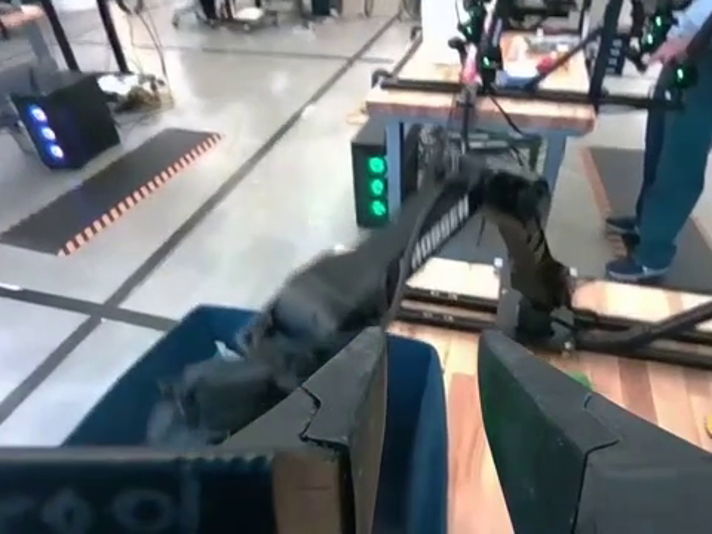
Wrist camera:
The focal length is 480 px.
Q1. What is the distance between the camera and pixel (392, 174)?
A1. about 1.93 m

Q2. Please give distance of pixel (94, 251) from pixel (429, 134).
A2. about 1.95 m

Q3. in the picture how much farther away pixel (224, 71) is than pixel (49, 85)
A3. about 1.66 m

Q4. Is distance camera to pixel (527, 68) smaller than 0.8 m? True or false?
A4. false

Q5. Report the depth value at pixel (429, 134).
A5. about 2.80 m

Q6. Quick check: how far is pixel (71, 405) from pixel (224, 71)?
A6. about 4.04 m

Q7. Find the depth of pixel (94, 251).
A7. about 2.65 m

